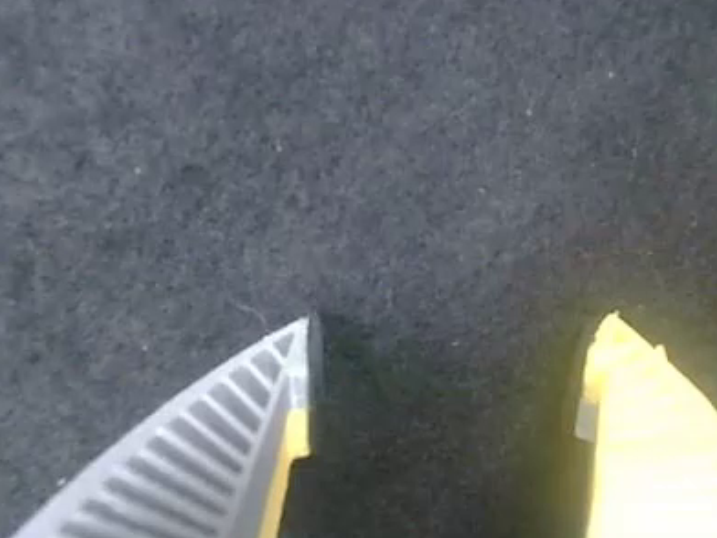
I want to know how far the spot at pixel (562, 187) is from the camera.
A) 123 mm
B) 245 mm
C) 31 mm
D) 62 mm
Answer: A) 123 mm
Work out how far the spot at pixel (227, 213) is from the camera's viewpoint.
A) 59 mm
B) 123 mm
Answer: B) 123 mm
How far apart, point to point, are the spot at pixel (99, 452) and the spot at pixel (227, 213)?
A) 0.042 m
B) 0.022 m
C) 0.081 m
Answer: A) 0.042 m
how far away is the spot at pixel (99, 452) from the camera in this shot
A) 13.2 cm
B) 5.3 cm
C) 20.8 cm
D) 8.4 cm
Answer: A) 13.2 cm
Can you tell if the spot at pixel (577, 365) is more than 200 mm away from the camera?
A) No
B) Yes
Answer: A) No
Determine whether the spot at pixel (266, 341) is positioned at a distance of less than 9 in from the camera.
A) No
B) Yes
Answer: B) Yes
